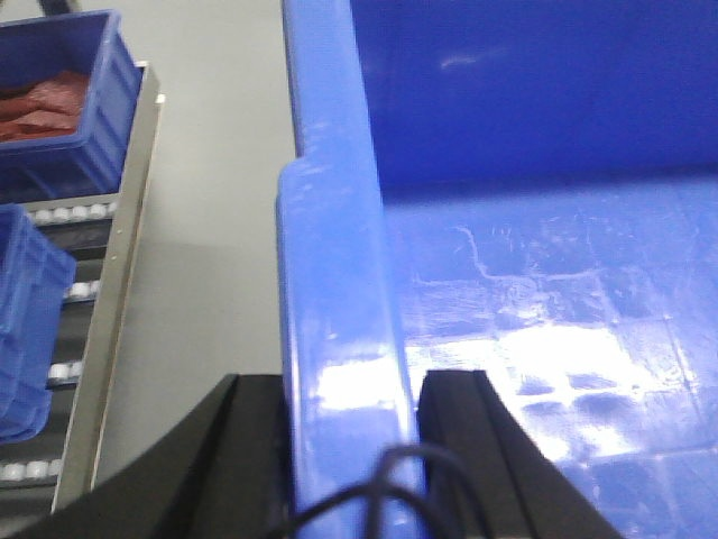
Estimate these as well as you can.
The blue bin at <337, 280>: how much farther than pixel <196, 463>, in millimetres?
around 33 mm
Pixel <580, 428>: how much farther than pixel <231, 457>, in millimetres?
around 183 mm
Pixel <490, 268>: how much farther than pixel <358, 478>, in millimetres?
around 207 mm
